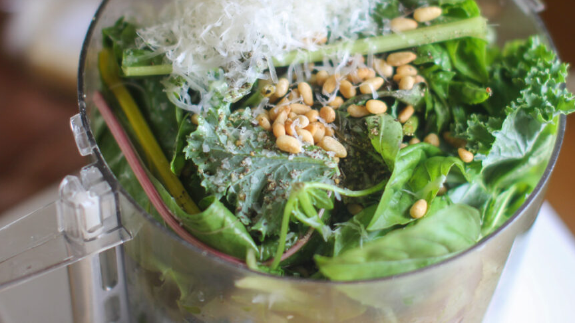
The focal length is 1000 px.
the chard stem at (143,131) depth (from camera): 35 cm
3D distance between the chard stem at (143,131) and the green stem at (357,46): 8 cm
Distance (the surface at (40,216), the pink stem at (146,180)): 4 cm
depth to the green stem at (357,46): 35 cm
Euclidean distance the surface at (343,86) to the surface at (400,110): 2 cm
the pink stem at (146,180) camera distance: 33 cm
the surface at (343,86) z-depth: 34 cm
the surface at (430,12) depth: 36 cm
